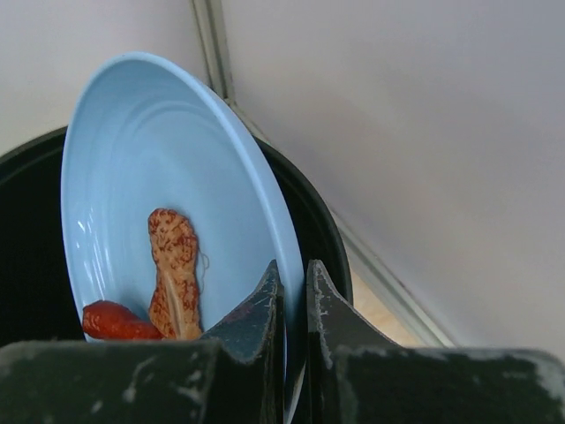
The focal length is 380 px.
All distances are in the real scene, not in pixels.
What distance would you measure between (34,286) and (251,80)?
1.233ft

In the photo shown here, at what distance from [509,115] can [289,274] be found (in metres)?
0.207

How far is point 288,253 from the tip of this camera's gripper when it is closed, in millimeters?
34

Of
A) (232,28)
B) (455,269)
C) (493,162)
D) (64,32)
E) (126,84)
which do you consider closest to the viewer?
(126,84)

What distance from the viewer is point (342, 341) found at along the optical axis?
74 millimetres

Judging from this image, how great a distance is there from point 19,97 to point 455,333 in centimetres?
58.8

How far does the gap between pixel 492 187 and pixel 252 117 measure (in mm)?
403

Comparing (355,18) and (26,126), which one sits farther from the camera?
(26,126)

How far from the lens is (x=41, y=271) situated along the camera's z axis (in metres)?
0.283

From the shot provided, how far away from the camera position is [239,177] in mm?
159

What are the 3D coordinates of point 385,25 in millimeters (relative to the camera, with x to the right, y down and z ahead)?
(78, -140, 282)

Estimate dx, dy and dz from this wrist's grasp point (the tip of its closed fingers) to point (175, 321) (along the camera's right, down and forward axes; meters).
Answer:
(-0.059, 0.033, 0.044)

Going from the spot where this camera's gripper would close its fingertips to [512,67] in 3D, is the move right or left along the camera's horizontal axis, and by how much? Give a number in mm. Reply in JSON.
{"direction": "right", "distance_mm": 131}

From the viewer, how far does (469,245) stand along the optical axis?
0.343 metres

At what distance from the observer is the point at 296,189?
236mm

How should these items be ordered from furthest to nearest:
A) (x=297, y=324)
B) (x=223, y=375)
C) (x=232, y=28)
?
(x=232, y=28) > (x=297, y=324) > (x=223, y=375)

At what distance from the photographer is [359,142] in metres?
0.399

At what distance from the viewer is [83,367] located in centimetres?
3.4

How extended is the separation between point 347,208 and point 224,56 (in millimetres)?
284

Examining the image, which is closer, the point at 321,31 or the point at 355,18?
the point at 355,18

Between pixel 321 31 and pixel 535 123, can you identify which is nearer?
pixel 535 123

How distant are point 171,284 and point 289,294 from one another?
3.88 inches

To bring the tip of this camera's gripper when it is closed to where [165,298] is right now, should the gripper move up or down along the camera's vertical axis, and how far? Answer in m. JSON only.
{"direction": "down", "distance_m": 0.022}

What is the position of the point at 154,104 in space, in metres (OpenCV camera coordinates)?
(-0.060, -0.051, 0.184)

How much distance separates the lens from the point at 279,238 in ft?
0.381

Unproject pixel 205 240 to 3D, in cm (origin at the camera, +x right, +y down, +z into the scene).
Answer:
(-3.6, 1.4, 18.5)

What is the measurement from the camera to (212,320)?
0.185 metres
